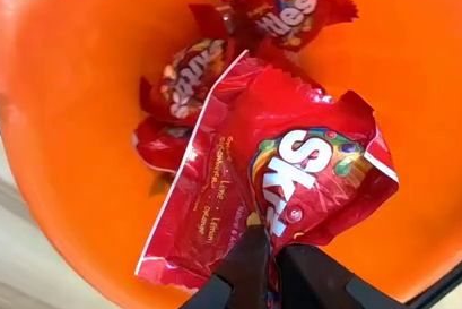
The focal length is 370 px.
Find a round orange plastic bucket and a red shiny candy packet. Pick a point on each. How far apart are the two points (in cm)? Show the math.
Round orange plastic bucket: pixel (447, 52), depth: about 13.6 cm
Red shiny candy packet: pixel (287, 11), depth: about 16.9 cm
Offset in the image plane: about 6.4 cm
Depth offset = 16.9 - 13.6 = 3.3 cm
Total distance = sqrt(offset in the image plane^2 + depth offset^2) = sqrt(6.4^2 + 3.3^2) = 7.2 cm
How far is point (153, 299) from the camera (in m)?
0.13
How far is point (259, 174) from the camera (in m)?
0.10
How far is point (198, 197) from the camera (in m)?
0.12
